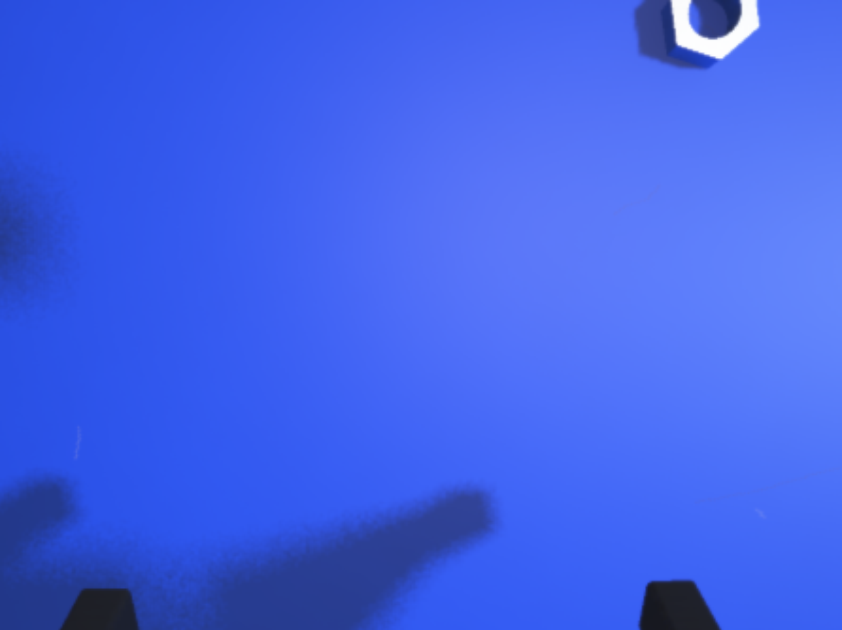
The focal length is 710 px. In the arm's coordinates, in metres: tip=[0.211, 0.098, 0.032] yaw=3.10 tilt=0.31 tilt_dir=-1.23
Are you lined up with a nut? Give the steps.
Nut: at (703, 49)
Going straight down, the gripper lands at: (415, 502)
Error right in the picture ≈ 0.060 m
Error up in the picture ≈ 0.102 m
Picture right, in the arm's axes = (cos(yaw), sin(yaw)) = (cos(3.10), sin(3.10)) = (-0.999, 0.042)
Picture up, in the arm's axes = (-sin(yaw), cos(yaw)) = (-0.042, -0.999)
Move = error right × picture right + error up × picture up = 0.060 × (-0.999, 0.042) + 0.102 × (-0.042, -0.999) = (-0.064, -0.099) m
New position = tip + move = (0.211, 0.098) + (-0.064, -0.099) = (0.147, -0.001) m
Length of the move = √((-0.064)² + (-0.099)²) = 0.118 m
Lined up (within 0.02 m)? 0.118 ≥ 0.02, so no
